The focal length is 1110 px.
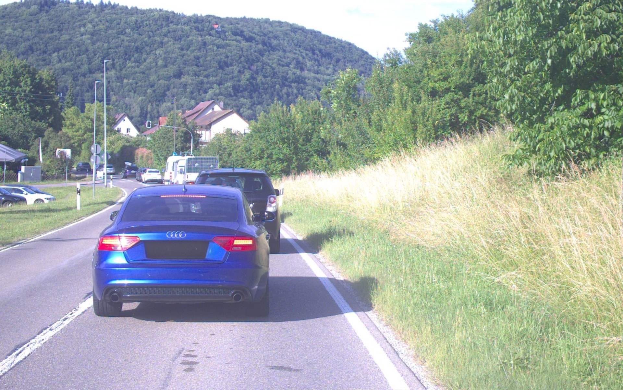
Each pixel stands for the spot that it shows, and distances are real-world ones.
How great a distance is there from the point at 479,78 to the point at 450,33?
5.89 m

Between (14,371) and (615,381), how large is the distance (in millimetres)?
4445

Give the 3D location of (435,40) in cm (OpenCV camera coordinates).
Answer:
(651, -769, 5737)

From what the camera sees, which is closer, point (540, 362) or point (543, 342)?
point (540, 362)

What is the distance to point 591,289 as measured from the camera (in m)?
10.6

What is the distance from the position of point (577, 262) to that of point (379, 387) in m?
5.46

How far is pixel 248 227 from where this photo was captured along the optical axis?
35.9 feet

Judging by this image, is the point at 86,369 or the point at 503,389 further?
the point at 86,369

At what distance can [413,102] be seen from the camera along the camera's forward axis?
1779 inches

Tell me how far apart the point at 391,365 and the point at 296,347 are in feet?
3.85

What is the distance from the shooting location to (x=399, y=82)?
51107 millimetres

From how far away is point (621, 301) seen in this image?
9.70 metres

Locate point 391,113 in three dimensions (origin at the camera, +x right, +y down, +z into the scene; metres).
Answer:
(3.36, -3.17, 45.59)

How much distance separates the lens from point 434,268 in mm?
15047

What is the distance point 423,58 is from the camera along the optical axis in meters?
53.8

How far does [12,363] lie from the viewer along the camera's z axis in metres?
8.78

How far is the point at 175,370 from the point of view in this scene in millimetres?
8535

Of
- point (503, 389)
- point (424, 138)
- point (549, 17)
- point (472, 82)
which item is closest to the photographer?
point (503, 389)

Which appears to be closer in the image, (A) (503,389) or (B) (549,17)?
(A) (503,389)

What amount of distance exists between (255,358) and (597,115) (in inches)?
703

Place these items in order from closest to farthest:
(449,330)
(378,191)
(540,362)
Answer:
(540,362) → (449,330) → (378,191)

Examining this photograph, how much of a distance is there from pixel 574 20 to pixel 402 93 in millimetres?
29060

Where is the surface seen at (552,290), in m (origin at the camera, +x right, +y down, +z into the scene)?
(2.41, 0.98, 11.04)
